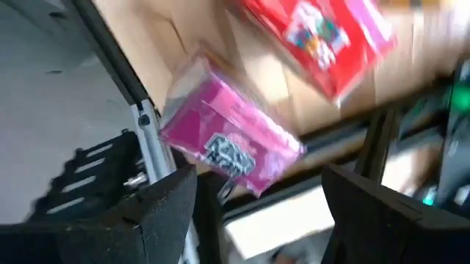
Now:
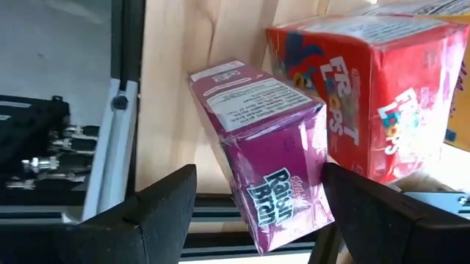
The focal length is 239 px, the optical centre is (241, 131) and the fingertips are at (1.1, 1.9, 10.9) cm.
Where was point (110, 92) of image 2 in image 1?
[134, 116]
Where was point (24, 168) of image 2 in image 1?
[127, 188]
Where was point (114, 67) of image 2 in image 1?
[126, 97]
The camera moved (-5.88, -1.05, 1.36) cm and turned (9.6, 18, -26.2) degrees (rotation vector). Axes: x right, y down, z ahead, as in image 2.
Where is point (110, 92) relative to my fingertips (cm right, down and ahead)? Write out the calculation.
In image 1: (134, 116)
Lens distortion: small
With the camera's turn undone = (134, 116) rotated by (-9.6, -18, 26.2) degrees = (44, 82)
Shift in x = 44 - 110 = -66 px
Pixels from centre = 44 - 241 = -197 px
Depth = (focal length × move right - pixels from centre × move ahead) / shift = (239 × (-5.88) - (-197) × 1.36) / (-66) = (-1405.32 - (-267.92)) / (-66) = -1137.4 / (-66) = 17.2 cm
Right of the camera = (x - centre x) × depth / focal length = (110 - 241) × 17.2 / 239 = -9.4 cm
Down from the camera = (y - centre y) × depth / focal length = (92 - 131) × 17.2 / 239 = -2.8 cm
From the fingertips = (right, down, depth) - fingertips = (-9.4, -2.8, 17.2) - (1.1, 1.9, 10.9) = (-10.5, -4.7, 6.3) cm
Would closing now pinch that exact spot? no
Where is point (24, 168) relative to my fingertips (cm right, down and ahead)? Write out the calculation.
In image 1: (127, 188)
Lens distortion: small
With the camera's turn undone = (127, 188) rotated by (-9.6, -18, 26.2) degrees = (-22, 157)
Shift in x = -22 - 24 = -46 px
Pixels from centre = -22 - 241 = -263 px
Depth = (focal length × move right - pixels from centre × move ahead) / shift = (239 × (-5.88) - (-263) × 1.36) / (-46) = (-1405.32 - (-357.68)) / (-46) = -1047.64 / (-46) = 22.8 cm
Right of the camera ≈ -21.0 cm
Down from the camera ≈ 3.6 cm
From the fingertips = (right, down, depth) - fingertips = (-21.0, 3.6, 22.8) - (1.1, 1.9, 10.9) = (-22.1, 1.7, 11.9) cm
Would closing now pinch that exact spot? no
